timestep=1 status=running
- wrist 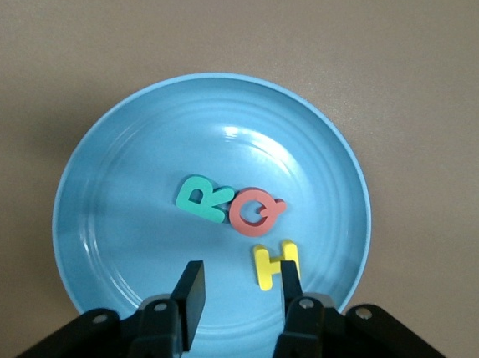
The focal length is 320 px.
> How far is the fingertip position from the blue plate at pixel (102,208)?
10.6 cm
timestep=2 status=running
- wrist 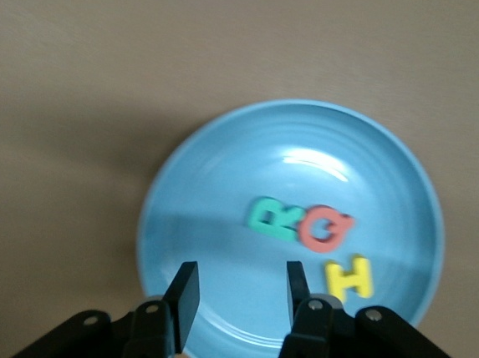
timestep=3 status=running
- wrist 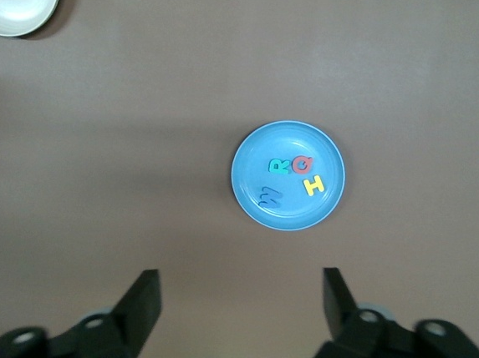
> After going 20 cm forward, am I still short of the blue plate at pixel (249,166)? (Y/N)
Y
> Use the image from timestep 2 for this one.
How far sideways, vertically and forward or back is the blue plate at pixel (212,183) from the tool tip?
2.3 cm to the left, 3.7 cm up, 5.8 cm forward
